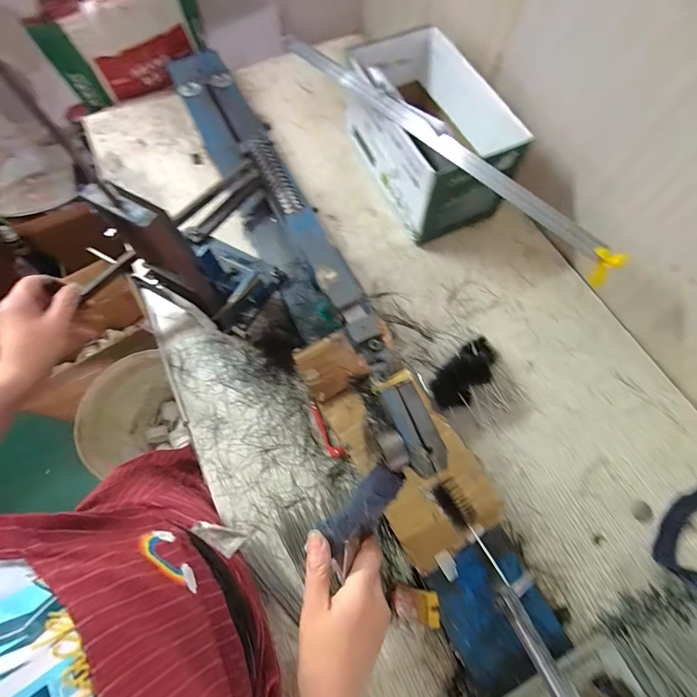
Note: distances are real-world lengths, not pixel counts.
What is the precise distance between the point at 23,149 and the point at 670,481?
1.701 m

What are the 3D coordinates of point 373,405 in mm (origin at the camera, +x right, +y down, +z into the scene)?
(30, 68, 440)

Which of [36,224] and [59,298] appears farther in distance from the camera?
[36,224]

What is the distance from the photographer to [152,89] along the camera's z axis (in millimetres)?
740

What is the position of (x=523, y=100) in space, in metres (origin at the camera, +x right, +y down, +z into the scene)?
(0.260, -0.368, 0.540)

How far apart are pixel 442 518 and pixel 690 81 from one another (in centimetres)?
49.6

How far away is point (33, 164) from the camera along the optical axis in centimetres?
111.6

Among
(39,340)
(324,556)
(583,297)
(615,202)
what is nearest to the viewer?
(324,556)

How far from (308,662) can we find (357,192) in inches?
24.08

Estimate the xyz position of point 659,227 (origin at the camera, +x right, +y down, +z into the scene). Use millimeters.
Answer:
(370, -144, 434)

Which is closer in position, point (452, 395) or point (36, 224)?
point (452, 395)

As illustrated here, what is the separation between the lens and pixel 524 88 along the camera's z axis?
1.744 ft

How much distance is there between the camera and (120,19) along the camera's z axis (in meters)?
0.649

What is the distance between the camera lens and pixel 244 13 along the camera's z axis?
0.919m

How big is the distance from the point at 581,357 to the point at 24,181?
4.887 ft

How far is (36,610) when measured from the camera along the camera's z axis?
0.201 m

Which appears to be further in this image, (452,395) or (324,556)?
(452,395)

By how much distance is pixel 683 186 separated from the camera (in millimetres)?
396

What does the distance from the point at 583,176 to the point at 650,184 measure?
0.295ft

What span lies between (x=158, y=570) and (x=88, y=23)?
34.27 inches

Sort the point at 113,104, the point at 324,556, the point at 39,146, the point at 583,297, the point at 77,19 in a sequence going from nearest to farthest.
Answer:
1. the point at 324,556
2. the point at 583,297
3. the point at 77,19
4. the point at 113,104
5. the point at 39,146

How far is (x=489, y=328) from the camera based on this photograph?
52.1 cm

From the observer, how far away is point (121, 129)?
0.692m
